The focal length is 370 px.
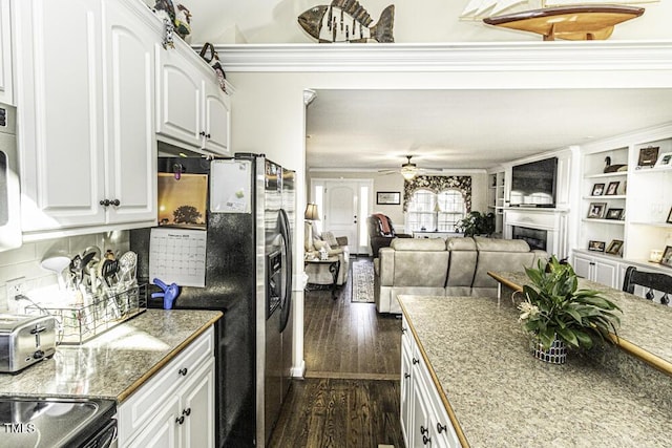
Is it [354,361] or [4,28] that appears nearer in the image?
[4,28]

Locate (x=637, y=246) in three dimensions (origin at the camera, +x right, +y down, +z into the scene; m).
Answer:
(3.68, 0.27, 4.55)

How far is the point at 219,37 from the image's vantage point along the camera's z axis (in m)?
2.94

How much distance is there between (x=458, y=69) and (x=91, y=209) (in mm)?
2612

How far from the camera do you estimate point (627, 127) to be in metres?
4.35

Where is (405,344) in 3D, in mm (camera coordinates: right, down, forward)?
(401, 694, 2145)

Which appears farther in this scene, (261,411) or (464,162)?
(464,162)

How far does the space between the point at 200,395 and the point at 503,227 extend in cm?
770

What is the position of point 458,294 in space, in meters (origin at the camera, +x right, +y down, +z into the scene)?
(1.58, 0.91, 4.82)

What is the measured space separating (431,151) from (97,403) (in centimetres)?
631

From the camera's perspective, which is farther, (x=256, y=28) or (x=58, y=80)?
(x=256, y=28)

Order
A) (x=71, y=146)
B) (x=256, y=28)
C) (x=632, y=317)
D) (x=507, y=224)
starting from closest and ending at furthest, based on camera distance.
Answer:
1. (x=71, y=146)
2. (x=632, y=317)
3. (x=256, y=28)
4. (x=507, y=224)

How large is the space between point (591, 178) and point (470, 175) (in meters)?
4.34

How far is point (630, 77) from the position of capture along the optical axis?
111 inches

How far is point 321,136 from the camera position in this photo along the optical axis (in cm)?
521

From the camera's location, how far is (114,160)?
5.12 feet

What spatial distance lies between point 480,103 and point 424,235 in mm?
6641

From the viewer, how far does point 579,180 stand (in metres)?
5.62

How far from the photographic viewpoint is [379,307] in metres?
4.86

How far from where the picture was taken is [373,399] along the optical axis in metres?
2.82

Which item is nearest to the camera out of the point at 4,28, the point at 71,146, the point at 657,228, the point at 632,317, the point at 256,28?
the point at 4,28

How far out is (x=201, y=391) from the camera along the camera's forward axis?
1794mm

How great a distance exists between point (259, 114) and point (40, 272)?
73.0 inches
